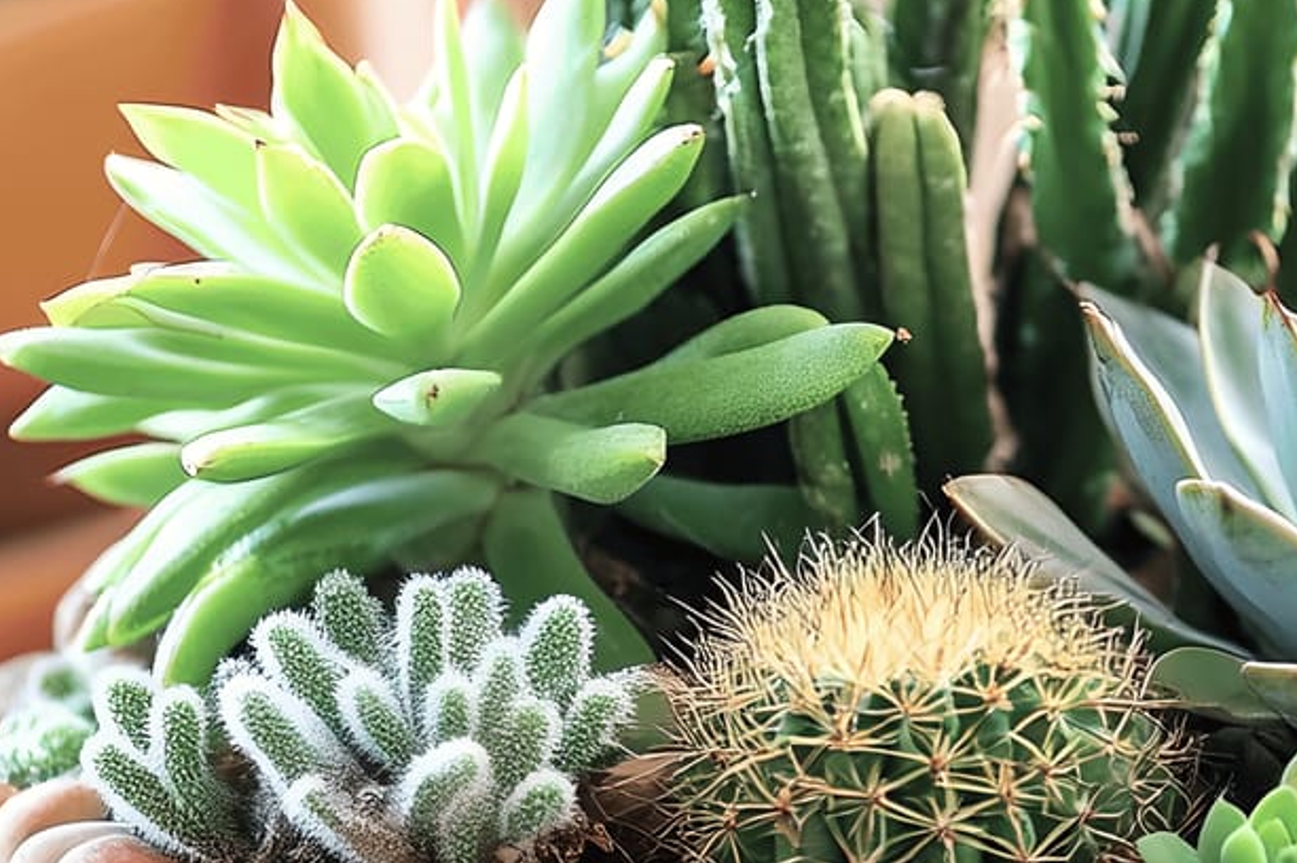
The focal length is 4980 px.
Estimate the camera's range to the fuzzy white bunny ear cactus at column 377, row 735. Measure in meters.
Roughly 0.75m.
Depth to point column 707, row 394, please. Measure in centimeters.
That's 80cm.
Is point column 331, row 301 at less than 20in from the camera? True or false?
false
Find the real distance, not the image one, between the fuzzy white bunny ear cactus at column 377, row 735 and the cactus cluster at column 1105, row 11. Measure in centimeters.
Estimated: 24cm.
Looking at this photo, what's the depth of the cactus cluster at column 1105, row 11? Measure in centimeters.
Close to 92cm.
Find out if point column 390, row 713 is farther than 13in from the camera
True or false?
true
